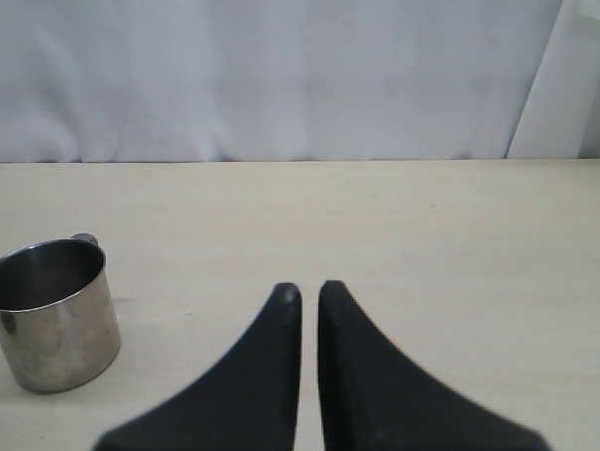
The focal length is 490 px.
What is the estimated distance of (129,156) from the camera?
70.0 cm

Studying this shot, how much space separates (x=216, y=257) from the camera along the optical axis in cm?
49.7

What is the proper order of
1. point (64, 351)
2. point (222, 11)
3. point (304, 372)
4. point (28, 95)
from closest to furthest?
point (64, 351)
point (304, 372)
point (222, 11)
point (28, 95)

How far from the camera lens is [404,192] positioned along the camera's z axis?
2.067 feet

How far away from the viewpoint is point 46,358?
0.33 metres

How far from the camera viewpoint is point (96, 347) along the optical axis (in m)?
0.36

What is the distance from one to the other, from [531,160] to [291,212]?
1.253 feet

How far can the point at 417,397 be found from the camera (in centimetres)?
6.8

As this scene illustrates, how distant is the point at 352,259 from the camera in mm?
497

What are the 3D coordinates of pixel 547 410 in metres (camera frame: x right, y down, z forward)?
(0.169, 0.126, 0.344)

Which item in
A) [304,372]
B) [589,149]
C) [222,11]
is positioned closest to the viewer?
[304,372]

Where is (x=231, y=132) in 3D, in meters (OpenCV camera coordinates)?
(-0.097, -0.131, 0.685)

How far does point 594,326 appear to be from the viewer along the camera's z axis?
41.9 centimetres

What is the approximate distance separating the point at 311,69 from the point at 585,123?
1.295ft

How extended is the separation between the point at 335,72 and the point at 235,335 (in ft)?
1.29

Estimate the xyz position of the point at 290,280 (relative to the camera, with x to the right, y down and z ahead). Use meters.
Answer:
(-0.009, 0.052, 0.465)

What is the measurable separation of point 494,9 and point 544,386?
1.511 feet

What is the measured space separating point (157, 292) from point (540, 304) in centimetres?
34.3

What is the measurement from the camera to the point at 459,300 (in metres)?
0.44

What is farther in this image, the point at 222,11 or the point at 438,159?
the point at 438,159

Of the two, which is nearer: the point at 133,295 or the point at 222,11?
the point at 133,295

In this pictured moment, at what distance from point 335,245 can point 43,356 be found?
0.29 m

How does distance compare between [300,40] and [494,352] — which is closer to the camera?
[494,352]
